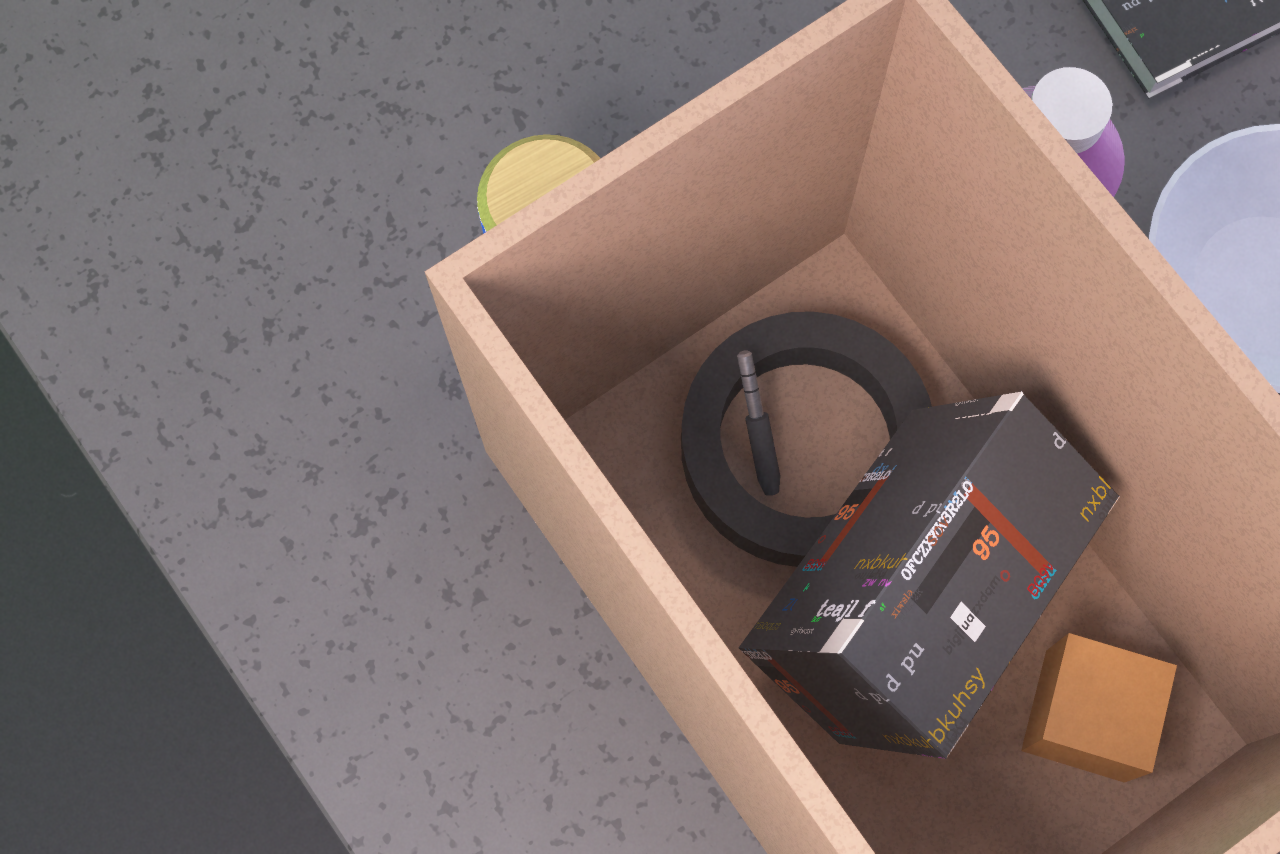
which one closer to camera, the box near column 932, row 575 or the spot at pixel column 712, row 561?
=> That's the box near column 932, row 575.
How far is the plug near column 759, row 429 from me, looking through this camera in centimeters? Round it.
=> Close to 77 centimetres.
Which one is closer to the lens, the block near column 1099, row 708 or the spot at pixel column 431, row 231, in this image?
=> The block near column 1099, row 708 is closer to the camera.
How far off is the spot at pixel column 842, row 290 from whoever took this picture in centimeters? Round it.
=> 82 centimetres.
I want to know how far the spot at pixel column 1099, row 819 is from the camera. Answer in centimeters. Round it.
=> I'd say 75 centimetres.
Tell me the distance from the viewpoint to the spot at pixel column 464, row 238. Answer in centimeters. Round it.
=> It's roughly 83 centimetres from the lens.
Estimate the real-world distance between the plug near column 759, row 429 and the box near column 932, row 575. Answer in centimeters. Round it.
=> approx 14 centimetres
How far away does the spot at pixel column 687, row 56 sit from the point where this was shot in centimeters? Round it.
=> I'd say 85 centimetres.
